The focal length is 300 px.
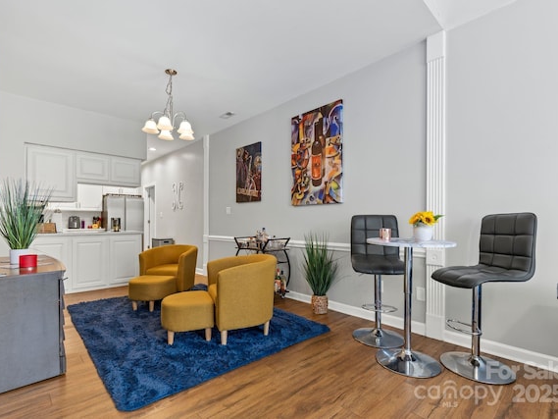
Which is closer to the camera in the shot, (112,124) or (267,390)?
(267,390)

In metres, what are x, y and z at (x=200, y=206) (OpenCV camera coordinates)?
(-1.56, -0.06, 5.96)

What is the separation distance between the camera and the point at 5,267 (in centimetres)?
215

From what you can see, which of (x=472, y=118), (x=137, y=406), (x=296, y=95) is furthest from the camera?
(x=296, y=95)

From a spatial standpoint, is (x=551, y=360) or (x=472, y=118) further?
(x=472, y=118)

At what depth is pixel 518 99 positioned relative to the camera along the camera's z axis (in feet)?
7.80

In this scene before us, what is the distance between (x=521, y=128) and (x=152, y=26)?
3.12 m

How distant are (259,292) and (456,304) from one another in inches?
67.9

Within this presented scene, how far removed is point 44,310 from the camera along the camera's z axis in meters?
2.02

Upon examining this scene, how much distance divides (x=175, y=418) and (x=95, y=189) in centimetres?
573

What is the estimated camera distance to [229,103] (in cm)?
433

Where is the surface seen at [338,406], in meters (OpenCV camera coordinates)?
(0.35, 1.15, 1.77)

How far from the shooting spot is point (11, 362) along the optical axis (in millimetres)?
1906

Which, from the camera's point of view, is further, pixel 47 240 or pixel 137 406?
pixel 47 240

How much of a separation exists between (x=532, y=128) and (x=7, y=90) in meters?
5.78

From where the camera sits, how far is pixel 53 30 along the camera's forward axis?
8.67ft

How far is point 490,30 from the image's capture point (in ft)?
8.22

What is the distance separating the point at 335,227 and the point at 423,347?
4.97ft

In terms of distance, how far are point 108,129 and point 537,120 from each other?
538 cm

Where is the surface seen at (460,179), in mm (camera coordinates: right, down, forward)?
(1572, -265, 2657)

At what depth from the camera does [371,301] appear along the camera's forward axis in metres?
3.26

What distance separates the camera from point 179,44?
9.46 ft

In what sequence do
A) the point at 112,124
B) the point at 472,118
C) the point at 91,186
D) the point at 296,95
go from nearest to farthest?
the point at 472,118 → the point at 296,95 → the point at 112,124 → the point at 91,186
